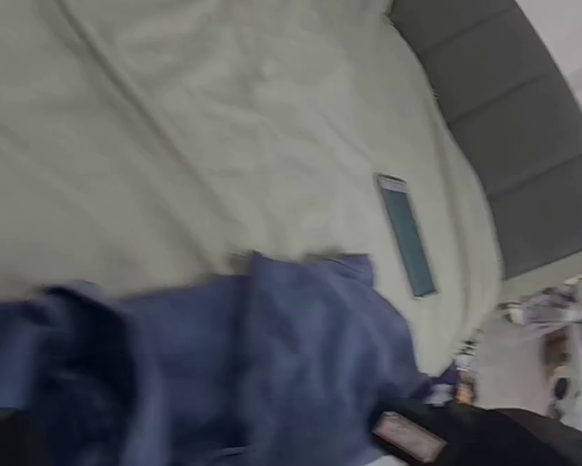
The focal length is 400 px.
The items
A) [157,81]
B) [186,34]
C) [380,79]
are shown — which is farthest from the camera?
[380,79]

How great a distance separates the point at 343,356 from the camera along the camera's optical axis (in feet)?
0.847

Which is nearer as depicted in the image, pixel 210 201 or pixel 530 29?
pixel 210 201

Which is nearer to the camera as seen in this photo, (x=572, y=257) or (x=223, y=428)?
(x=223, y=428)

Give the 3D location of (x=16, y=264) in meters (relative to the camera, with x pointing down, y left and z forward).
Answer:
(0.017, 0.135, 0.165)

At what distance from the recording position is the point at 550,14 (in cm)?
195.7

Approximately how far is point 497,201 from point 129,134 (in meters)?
0.684

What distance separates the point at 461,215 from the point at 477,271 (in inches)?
3.87

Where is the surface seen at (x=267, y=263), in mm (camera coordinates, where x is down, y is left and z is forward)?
(20, 15, 265)

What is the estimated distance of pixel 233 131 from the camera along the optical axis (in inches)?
12.59

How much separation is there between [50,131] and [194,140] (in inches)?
4.35

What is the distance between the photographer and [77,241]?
19.5 cm

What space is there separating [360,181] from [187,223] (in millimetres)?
259

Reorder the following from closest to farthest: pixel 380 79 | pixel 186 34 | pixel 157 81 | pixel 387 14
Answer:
pixel 157 81 → pixel 186 34 → pixel 380 79 → pixel 387 14

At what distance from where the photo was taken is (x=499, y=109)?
682 millimetres

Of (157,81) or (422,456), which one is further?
(157,81)

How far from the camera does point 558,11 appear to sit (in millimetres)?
1926

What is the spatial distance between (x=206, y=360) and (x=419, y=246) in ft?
1.267

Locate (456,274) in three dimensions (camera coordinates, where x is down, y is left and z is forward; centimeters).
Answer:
(6.6, -26.1, 59.3)

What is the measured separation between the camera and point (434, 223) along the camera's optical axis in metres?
0.587

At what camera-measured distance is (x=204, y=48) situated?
0.325 m

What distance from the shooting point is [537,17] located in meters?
1.963

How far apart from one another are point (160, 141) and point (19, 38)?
121mm
